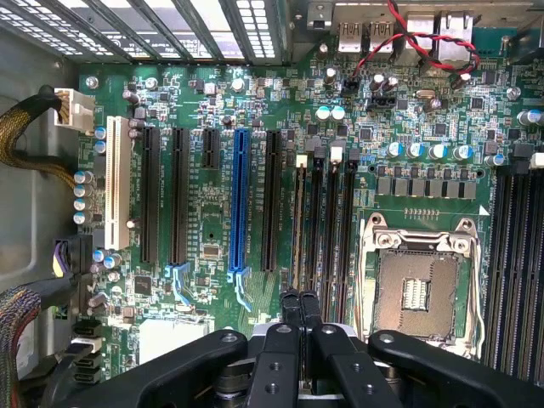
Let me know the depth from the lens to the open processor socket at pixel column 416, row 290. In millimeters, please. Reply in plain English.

About 214 mm from the camera.

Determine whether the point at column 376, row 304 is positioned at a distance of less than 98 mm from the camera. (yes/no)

no

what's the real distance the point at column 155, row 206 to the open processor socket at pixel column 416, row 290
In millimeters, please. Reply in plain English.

It comes to 180 mm.

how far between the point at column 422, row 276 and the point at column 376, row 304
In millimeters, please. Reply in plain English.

Roughly 35 mm.

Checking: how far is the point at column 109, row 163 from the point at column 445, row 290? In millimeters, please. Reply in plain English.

Looks like 230 mm.

